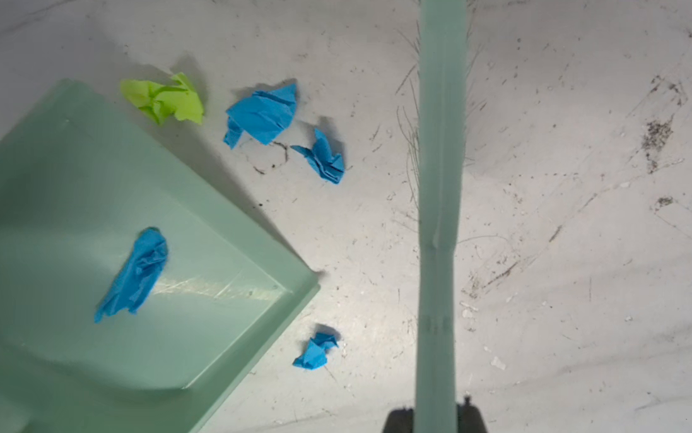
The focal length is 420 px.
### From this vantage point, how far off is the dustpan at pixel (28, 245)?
241 mm.

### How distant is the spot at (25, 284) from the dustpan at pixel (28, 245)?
18 mm.

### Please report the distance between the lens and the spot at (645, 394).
240 mm.

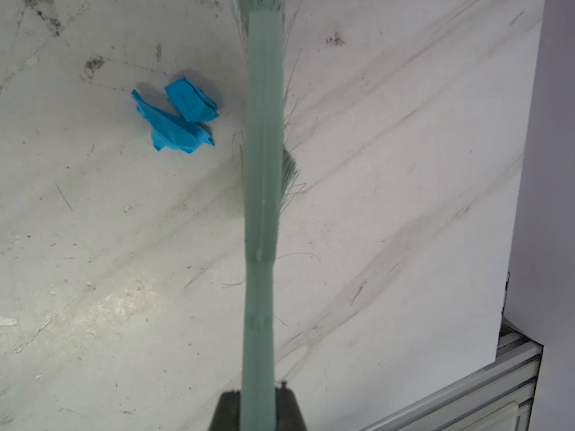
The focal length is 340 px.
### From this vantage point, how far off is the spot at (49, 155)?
156 mm.

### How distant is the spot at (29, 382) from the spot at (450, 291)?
323 mm.

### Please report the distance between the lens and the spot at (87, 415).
196 mm.

